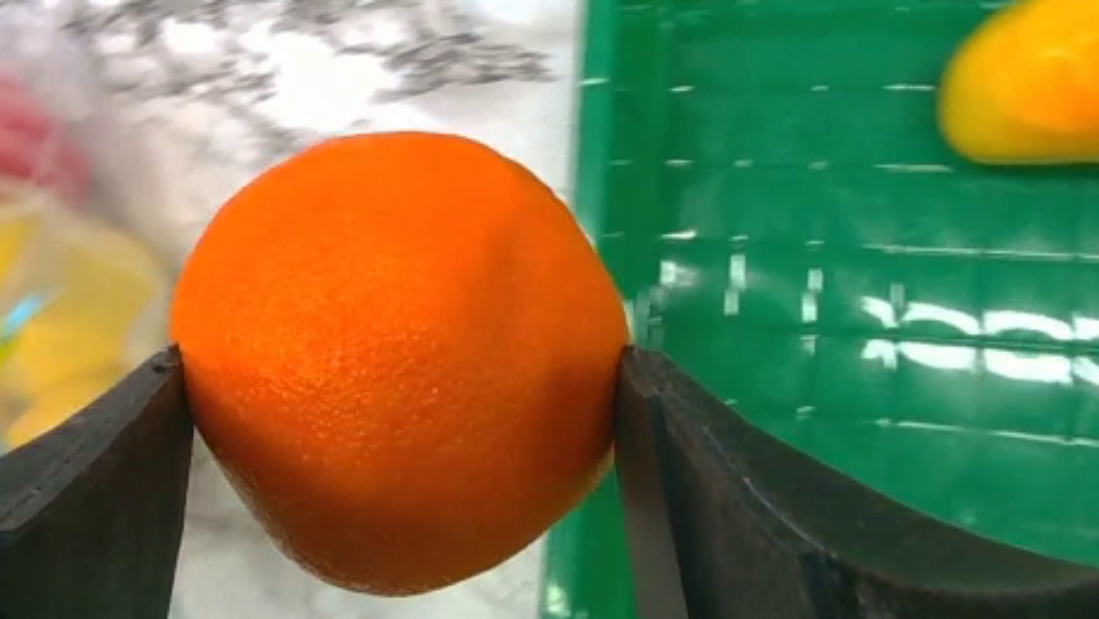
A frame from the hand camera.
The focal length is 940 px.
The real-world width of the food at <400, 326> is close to 62 mm.
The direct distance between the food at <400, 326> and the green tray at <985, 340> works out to 248 mm.
